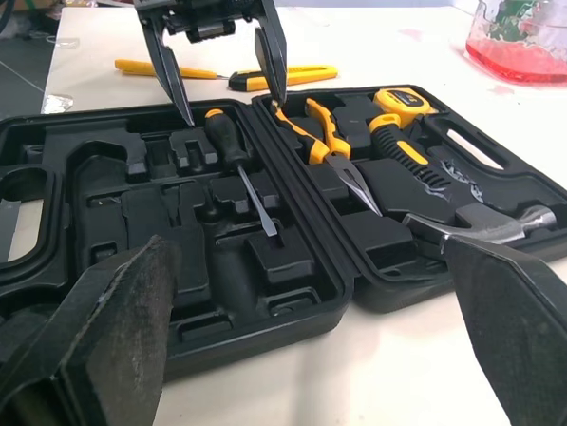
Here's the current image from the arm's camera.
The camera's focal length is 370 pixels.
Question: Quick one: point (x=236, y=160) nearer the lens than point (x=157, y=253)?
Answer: no

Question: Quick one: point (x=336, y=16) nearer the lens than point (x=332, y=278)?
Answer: no

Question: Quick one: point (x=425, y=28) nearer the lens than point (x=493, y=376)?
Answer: no

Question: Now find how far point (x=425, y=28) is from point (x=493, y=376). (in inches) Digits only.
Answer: 28.8

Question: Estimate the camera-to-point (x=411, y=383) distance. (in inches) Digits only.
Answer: 7.0

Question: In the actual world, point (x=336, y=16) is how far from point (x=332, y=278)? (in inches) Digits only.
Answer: 24.9

